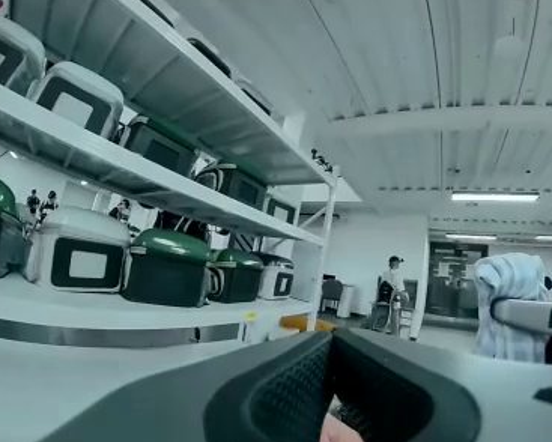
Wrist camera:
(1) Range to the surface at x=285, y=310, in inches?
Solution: About 45 in
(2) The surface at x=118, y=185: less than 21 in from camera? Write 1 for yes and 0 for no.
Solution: 0
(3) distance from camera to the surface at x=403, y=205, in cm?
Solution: About 414 cm
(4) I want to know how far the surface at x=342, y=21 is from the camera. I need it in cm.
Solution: About 123 cm
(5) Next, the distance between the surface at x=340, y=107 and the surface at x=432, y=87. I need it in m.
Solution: About 0.94 m
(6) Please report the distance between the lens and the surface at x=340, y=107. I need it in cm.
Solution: About 214 cm
